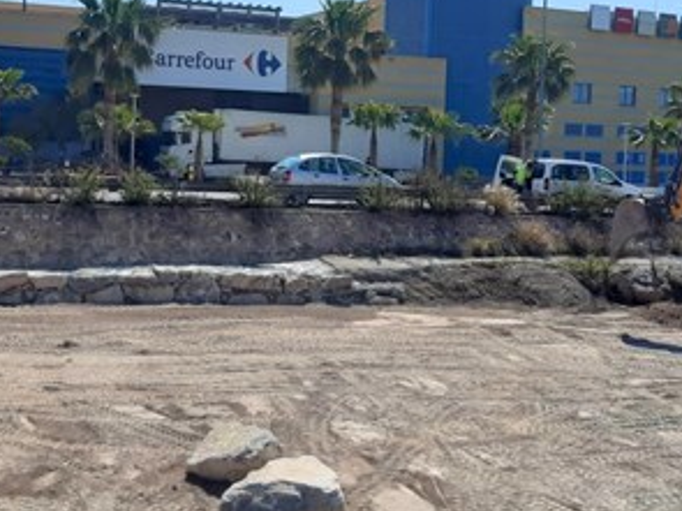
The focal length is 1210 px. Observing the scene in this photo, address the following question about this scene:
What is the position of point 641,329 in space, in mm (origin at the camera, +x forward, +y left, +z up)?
(23213, -5631, -1376)

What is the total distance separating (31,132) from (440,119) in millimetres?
19763

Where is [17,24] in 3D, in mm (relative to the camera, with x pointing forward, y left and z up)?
(59950, 16308, 11639)

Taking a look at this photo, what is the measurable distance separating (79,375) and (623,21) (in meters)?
61.5

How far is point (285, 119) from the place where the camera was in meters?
52.2

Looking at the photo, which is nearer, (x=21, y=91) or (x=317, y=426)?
(x=317, y=426)

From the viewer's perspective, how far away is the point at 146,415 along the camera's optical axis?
13556mm

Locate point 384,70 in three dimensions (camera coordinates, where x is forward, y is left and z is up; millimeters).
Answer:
(64590, -2340, 9882)

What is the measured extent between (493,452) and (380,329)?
8303 millimetres

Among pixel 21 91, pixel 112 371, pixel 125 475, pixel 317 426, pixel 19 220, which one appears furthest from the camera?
pixel 21 91

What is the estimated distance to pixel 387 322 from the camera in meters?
22.1

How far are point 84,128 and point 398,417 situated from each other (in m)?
44.1

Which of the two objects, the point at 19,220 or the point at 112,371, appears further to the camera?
the point at 19,220

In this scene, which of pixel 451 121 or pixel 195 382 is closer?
pixel 195 382

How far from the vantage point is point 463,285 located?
2579 centimetres

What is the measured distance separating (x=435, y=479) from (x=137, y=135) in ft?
157

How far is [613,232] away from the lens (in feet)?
77.7

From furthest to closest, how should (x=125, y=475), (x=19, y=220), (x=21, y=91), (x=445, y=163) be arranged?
(x=445, y=163)
(x=21, y=91)
(x=19, y=220)
(x=125, y=475)

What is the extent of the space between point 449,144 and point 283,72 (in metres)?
10.1

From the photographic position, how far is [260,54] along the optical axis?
61.8 m

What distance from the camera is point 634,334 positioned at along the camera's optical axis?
2253 centimetres

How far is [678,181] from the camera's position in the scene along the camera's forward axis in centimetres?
2312

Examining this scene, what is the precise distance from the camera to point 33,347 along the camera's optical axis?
699 inches
